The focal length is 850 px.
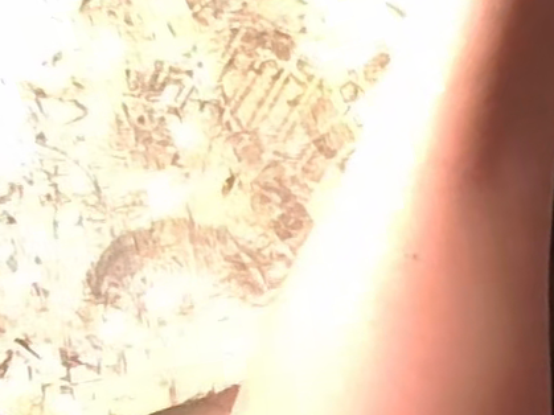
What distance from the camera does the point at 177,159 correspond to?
528 mm

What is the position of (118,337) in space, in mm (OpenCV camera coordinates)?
(-99, 81, 528)

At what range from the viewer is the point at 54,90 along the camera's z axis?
538 millimetres

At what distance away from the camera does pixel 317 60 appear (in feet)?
1.673

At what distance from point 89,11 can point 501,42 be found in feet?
1.222

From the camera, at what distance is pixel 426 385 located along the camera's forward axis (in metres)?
0.191

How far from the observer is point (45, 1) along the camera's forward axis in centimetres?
53.4

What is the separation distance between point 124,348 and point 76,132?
0.457 feet

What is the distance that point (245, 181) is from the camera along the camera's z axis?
52.0 cm

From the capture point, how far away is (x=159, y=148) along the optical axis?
529 millimetres

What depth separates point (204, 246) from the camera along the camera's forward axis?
0.524 meters

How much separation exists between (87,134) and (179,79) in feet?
0.222

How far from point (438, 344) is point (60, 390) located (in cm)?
39.0

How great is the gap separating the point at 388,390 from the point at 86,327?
1.217 ft

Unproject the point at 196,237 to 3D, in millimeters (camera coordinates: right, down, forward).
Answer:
(-50, 18, 526)

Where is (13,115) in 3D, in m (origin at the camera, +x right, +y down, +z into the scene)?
(-0.167, -0.059, 0.539)

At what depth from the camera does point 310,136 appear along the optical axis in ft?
1.677

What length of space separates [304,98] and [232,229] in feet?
0.301
